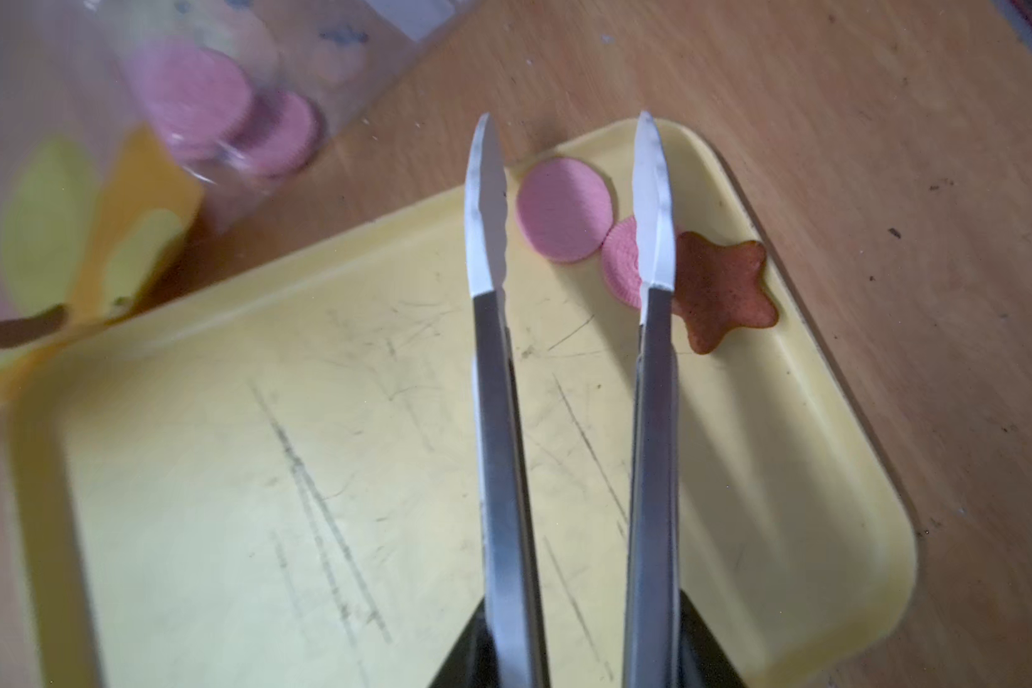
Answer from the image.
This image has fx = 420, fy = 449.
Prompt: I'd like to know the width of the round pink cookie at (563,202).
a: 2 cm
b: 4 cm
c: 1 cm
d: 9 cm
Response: b

